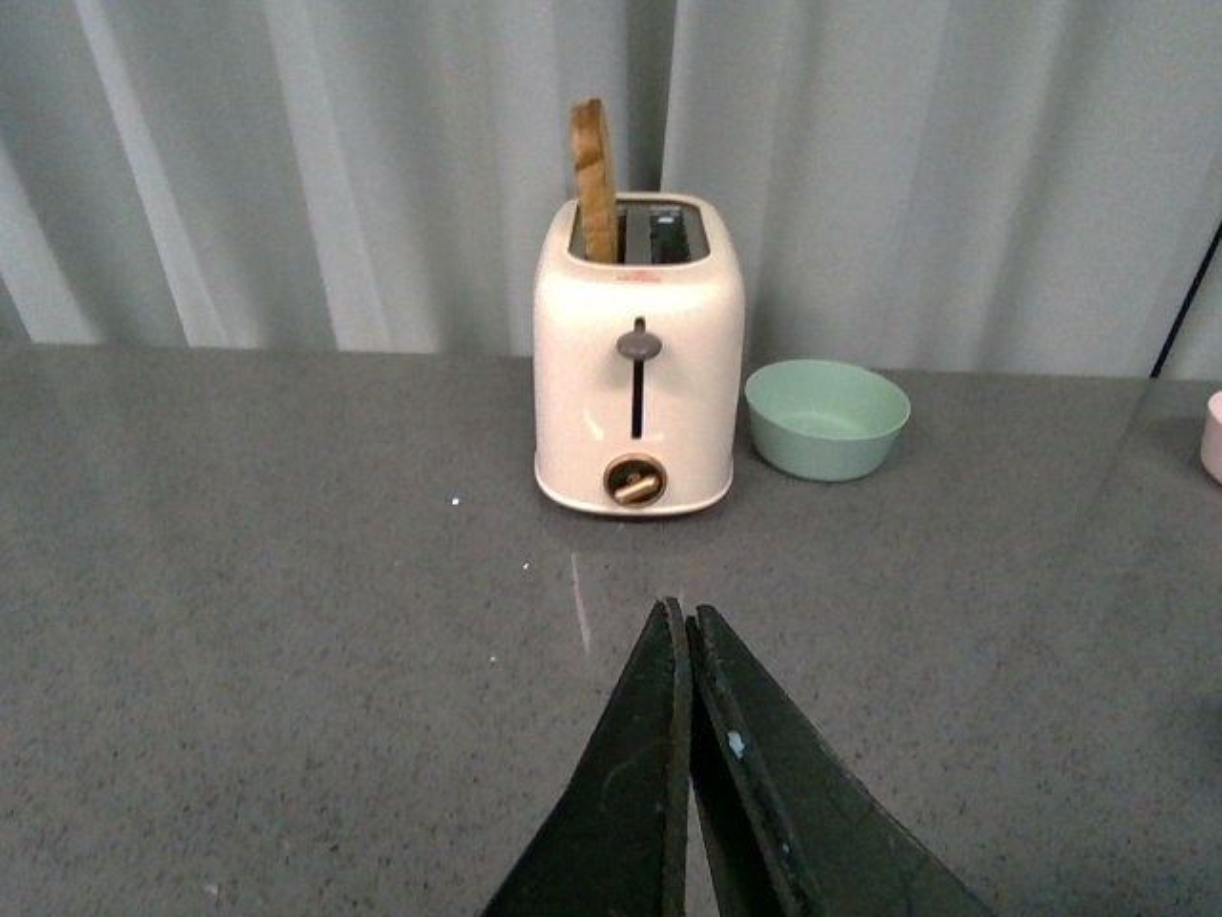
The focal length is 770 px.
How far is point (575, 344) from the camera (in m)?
0.435
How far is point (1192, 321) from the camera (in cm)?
69.0
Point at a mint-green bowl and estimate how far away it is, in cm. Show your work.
Position in the image: (829, 419)
Opposite edges: (751, 420), (905, 420)
Span in the image = 905 − 751 = 154 px
Real span ≈ 11.6 cm
Distance = focal length × real span / span in the image = 770 × 11.6 / 154 = 58.0 cm
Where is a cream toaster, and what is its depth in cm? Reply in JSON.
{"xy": [638, 335], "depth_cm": 40.8}
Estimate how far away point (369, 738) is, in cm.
36.4
